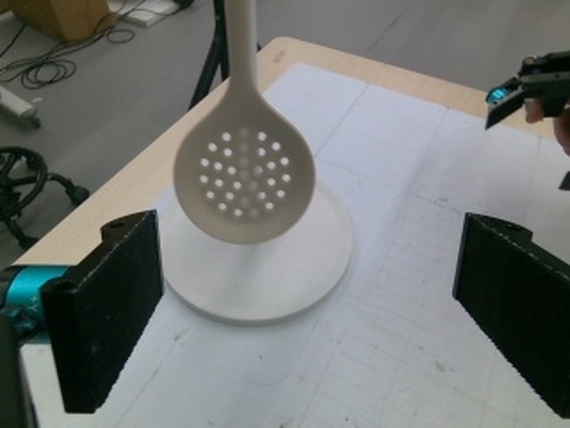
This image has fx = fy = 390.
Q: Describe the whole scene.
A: A beige slotted spoon is held upright over a round white plate on a table with a white covering. Black gripper jaws frame the view on both sides, and part of another gripper with a hand near it shows at the right. Behind the table is a grey floor with cables, a brown box and the wheeled base of a chair.
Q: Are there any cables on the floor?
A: Yes, dark cables lie on the floor in the upper left.
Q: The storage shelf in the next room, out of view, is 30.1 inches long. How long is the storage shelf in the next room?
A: The storage shelf is 30.1 inches long.
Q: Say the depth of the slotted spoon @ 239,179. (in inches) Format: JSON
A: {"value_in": 11.5}
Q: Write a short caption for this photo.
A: A kitchen utensil hangs above a round white plate on a worktable, seen between black gripper jaws.
